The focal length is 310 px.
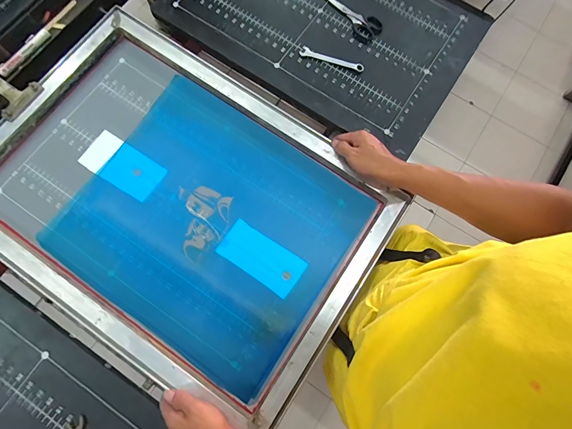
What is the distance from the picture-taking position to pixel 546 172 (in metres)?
1.514

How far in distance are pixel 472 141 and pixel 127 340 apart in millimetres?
1699

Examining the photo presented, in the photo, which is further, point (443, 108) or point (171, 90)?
point (443, 108)

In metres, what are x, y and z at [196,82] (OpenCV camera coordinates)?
(-0.169, -0.249, 0.587)

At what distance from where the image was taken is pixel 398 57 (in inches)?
24.72

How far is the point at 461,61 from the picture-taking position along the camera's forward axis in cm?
62.9

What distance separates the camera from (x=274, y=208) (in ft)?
1.789

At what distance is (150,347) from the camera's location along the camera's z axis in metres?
0.468

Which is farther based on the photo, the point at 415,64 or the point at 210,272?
the point at 415,64

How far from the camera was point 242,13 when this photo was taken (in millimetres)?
644

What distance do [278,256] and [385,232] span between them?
0.185m

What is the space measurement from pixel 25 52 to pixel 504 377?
2.843 ft

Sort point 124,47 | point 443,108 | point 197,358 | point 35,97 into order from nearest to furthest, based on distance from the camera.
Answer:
point 197,358
point 35,97
point 124,47
point 443,108

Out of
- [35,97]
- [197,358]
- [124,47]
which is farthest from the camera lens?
[124,47]

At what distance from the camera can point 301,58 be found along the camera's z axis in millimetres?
624

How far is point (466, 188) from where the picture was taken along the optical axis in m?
0.438

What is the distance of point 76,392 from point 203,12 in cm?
72.6

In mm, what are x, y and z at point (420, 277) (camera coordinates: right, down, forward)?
(154, 72, 357)

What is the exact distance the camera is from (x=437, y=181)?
454 millimetres

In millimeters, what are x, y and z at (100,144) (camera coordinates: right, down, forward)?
(-337, -128, 565)

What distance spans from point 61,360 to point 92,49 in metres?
0.551

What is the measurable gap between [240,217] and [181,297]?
0.538 ft

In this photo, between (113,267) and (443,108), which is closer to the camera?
(113,267)
